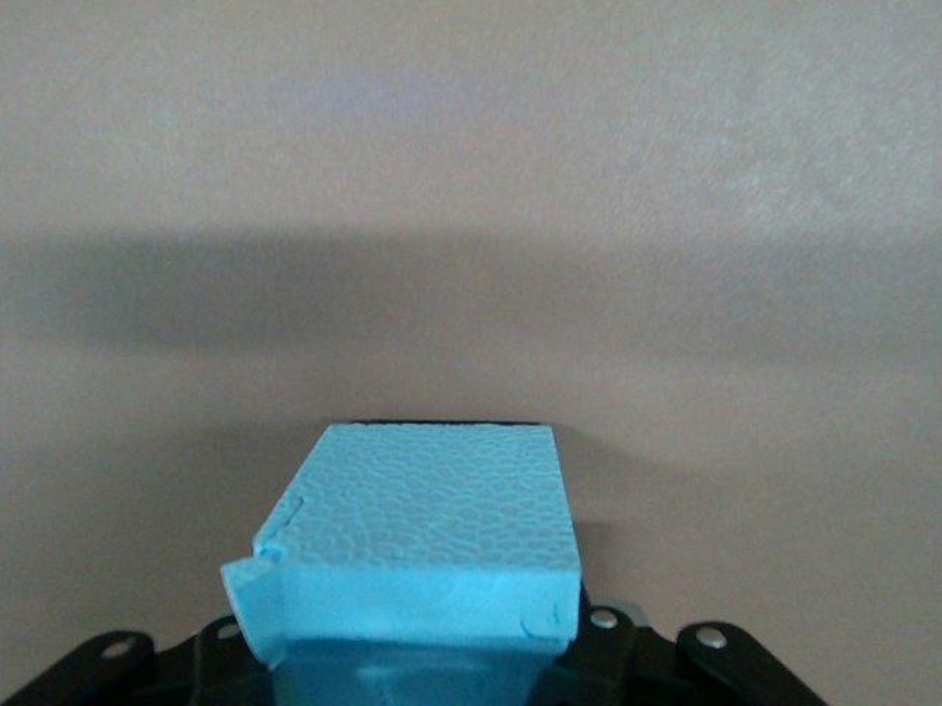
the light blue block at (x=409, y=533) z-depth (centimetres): 10.4
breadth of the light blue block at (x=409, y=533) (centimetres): 5.8
